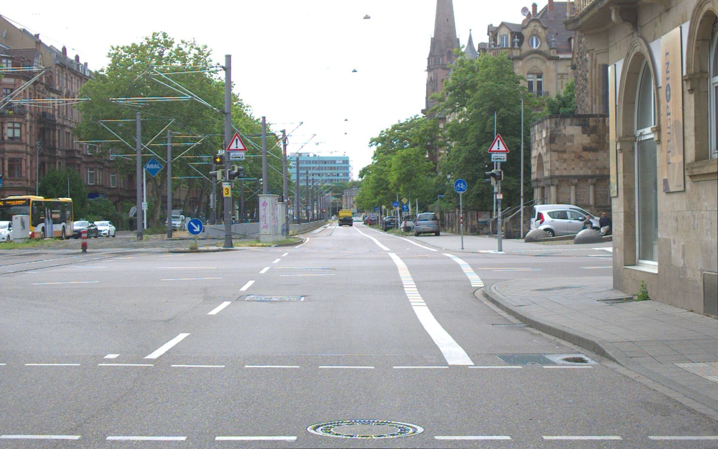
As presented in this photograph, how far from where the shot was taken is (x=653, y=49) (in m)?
19.5

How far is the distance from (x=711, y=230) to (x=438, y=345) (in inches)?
169

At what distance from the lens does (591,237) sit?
55.0 metres

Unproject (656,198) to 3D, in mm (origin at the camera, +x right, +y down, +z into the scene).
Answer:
(4889, -344, 20915)

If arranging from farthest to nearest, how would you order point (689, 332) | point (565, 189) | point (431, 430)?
point (565, 189), point (689, 332), point (431, 430)

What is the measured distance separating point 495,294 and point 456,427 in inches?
588

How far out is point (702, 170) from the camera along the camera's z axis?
16.5 m

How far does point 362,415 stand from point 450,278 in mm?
19486

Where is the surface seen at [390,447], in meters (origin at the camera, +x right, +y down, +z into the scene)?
(0.21, 1.41, 8.01)

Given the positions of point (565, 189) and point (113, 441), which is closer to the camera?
point (113, 441)

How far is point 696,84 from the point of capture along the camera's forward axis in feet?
55.7

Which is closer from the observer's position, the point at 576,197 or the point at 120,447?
the point at 120,447

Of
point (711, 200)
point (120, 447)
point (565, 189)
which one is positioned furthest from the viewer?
point (565, 189)

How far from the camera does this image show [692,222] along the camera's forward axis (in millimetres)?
17463

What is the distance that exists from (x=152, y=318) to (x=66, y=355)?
4535 millimetres

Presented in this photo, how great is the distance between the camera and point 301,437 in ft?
27.4

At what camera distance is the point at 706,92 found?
16.7 meters

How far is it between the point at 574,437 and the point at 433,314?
1147 cm

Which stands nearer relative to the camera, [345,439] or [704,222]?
[345,439]

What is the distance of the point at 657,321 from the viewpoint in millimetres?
16506

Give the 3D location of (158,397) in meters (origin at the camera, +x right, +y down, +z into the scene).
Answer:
(-1.57, 1.39, 10.11)

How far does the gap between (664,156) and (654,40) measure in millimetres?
2421

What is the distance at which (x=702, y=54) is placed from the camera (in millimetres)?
16719
